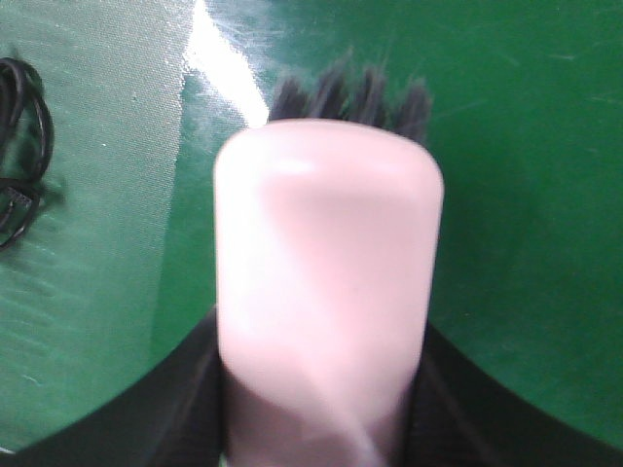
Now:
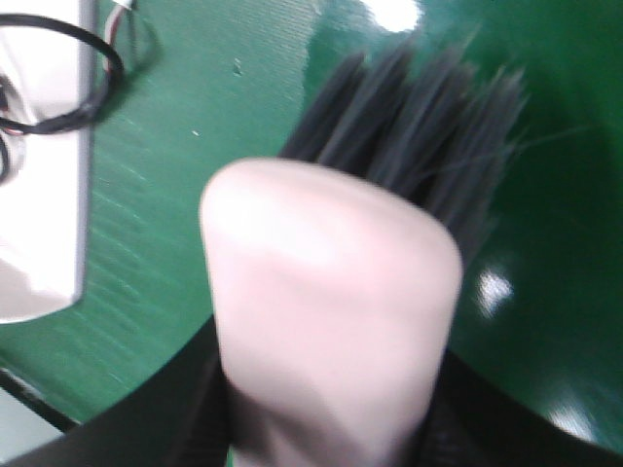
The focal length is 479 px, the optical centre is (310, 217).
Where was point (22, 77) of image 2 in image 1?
out of view
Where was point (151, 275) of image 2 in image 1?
[62, 269]
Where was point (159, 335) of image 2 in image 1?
[70, 322]
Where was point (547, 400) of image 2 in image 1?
hidden
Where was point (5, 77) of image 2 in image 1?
out of view
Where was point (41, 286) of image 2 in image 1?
out of view
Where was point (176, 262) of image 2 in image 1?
[84, 251]
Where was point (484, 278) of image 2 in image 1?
hidden
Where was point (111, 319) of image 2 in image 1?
[24, 321]
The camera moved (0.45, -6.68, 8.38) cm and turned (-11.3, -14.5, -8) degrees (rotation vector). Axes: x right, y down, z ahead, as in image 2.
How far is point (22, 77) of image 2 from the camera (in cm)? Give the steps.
In image 1: out of view, so can't triangulate
Estimated depth ≈ 18.6 cm
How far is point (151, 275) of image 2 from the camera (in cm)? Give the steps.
In image 1: (62, 269)
Lens distortion: small
Without the rotation = (62, 269) rotated by (11.3, 14.5, 8) degrees = (202, 150)
Shift in y = 150 − 275 = -125 px
Pixels from centre = 150 − 217 = -67 px
Depth = (focal length × move down − pixels from centre × move ahead) ÷ shift = (479 × (-6.68) − (-67) × 8.38) ÷ (-125) = (-3199.72 − (-561.46)) ÷ (-125) = -2638.26 ÷ (-125) = 21.1 cm
